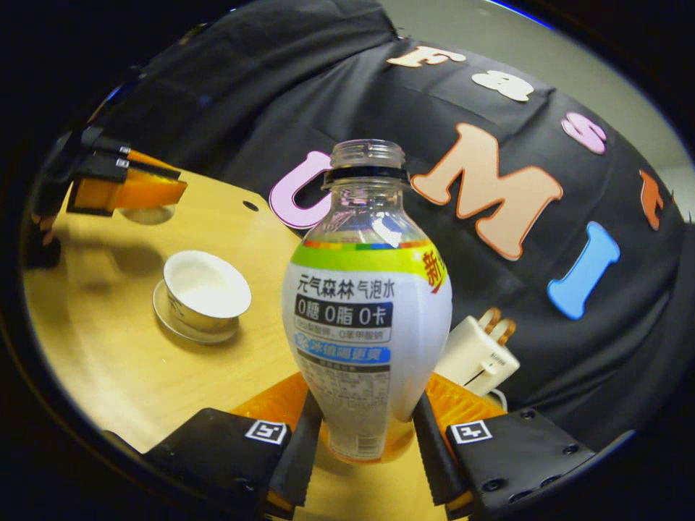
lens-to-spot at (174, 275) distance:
20cm.
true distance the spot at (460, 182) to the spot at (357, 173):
63cm.
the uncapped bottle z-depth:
6cm.
